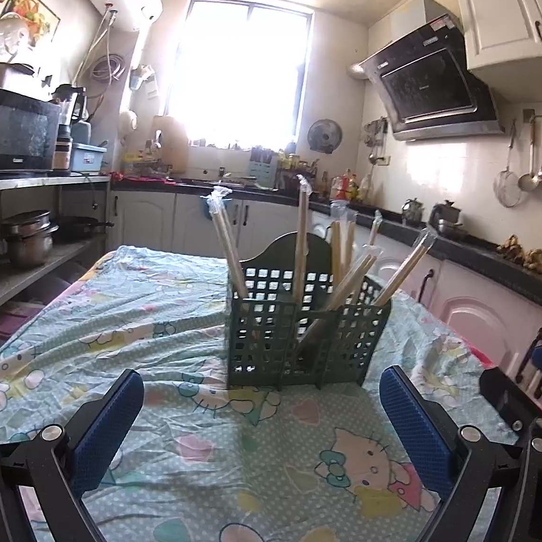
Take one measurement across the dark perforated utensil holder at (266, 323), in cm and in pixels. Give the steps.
Physical span: about 17.4 cm
Edge pixels: (306, 383), (311, 234)
Span in the image = sqrt((311 - 306)^2 + (383 - 234)^2) = 149 px
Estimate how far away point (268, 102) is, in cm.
206.0
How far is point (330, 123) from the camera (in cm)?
206.4
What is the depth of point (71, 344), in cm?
30.8
